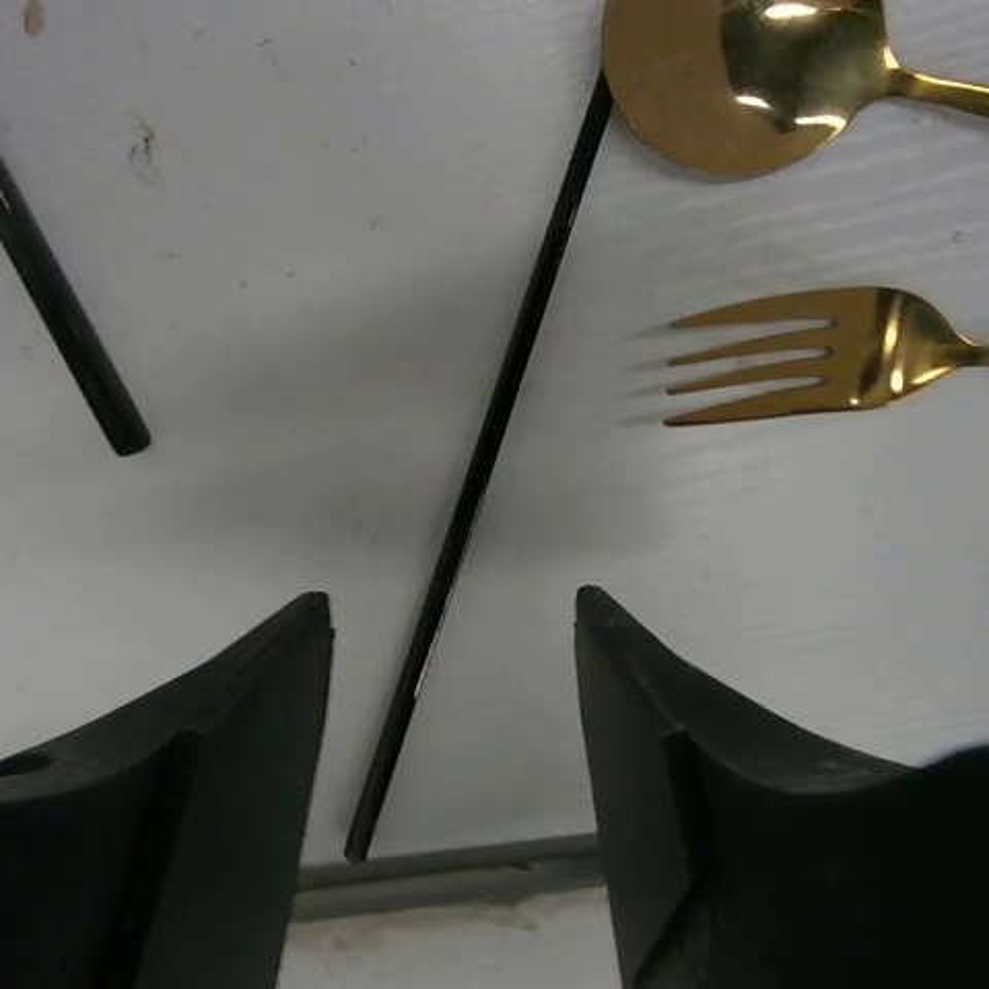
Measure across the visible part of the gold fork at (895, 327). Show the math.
Real span ≈ 2.1 cm
Edges: (892, 289), (902, 396)
Span in the image = √((902 − 892)² + (396 − 289)²) = 107 px
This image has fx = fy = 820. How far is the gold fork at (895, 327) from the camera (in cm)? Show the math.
Distance = focal length × real span / span in the image = 820 × 2.1 / 107 = 16.1 cm
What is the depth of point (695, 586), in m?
0.178
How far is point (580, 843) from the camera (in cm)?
21.4
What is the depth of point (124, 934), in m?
0.064
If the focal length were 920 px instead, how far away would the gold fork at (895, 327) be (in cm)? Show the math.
Distance = focal length × real span / span in the image = 920 × 2.1 / 107 = 18.1 cm
